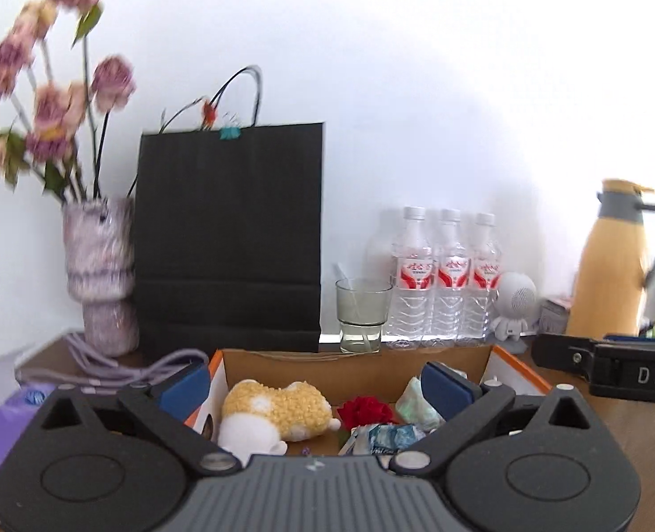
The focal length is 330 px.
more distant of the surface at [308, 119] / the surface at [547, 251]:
the surface at [547, 251]
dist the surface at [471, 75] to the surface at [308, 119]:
30.4 cm
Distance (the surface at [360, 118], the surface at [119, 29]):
48.5 cm
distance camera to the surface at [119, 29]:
40.6 cm
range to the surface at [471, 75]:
47.7 cm
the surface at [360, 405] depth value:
31.1 cm
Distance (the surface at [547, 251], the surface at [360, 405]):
49.7 cm
